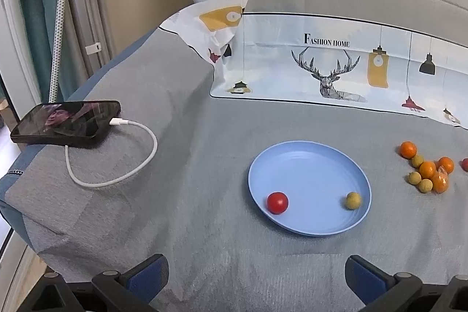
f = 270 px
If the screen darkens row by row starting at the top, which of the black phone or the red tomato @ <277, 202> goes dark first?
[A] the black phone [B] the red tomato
[A] the black phone
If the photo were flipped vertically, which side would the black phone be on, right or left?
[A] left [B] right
[A] left
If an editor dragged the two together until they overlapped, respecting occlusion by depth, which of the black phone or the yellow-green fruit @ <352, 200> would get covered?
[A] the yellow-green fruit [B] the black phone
[A] the yellow-green fruit
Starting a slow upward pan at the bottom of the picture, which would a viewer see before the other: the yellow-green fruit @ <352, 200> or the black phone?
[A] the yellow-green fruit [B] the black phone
[A] the yellow-green fruit
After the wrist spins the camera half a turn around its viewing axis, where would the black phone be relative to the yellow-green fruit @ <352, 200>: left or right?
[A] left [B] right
[B] right
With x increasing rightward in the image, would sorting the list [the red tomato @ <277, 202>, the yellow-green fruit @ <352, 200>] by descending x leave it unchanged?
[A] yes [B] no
[B] no
